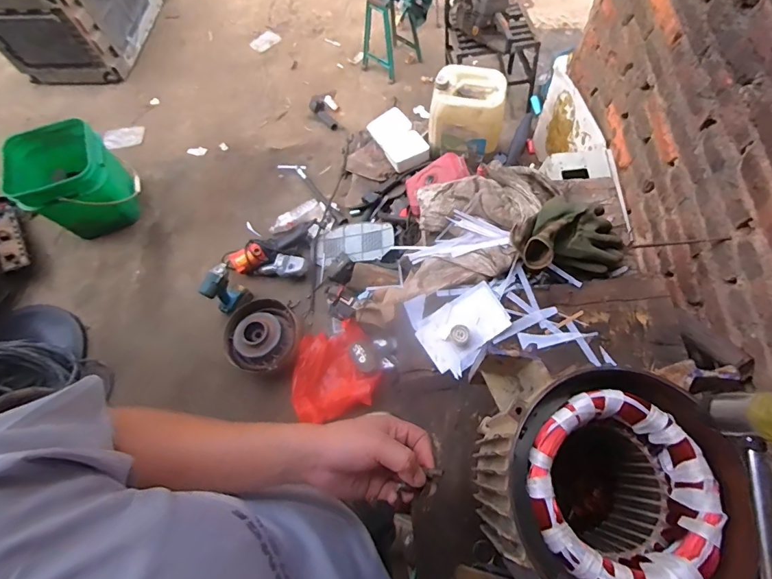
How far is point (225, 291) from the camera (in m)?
1.518
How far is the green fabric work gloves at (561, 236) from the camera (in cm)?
74.1
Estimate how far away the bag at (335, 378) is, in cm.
149.2
